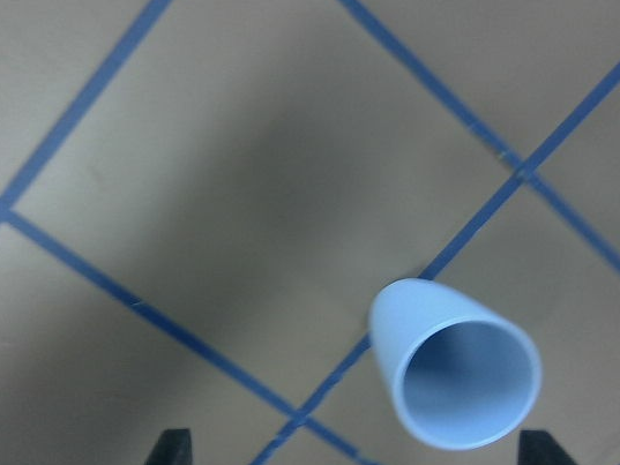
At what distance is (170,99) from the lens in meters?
0.332

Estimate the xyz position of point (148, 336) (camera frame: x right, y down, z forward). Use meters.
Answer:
(-0.110, 0.071, 0.362)

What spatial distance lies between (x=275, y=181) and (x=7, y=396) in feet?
0.768

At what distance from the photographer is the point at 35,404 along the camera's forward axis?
36.4cm

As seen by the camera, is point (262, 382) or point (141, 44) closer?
point (141, 44)

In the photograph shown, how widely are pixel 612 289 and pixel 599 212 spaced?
0.198 ft

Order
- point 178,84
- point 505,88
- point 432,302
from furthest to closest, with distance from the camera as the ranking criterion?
point 505,88 → point 178,84 → point 432,302

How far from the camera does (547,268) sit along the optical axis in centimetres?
38.6

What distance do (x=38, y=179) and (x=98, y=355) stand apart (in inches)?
4.84

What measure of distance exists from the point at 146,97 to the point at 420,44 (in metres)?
0.174

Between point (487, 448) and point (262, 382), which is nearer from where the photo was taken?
point (262, 382)

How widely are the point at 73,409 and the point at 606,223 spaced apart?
0.399 meters

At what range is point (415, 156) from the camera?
1.172 feet

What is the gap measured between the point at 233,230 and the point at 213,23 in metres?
0.127

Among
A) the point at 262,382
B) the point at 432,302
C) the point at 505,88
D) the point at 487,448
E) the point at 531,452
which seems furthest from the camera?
the point at 487,448

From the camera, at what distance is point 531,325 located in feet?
1.292

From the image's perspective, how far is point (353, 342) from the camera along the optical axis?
0.381 metres

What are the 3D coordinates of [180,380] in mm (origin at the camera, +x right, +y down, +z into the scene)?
(-91, 104, 372)

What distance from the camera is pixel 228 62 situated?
332mm

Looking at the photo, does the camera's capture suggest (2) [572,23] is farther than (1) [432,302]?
Yes

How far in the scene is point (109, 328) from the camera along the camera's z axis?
35.8cm

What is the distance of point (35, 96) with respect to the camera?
0.323 metres

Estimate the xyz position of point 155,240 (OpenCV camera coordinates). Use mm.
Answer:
(-101, 5, 349)
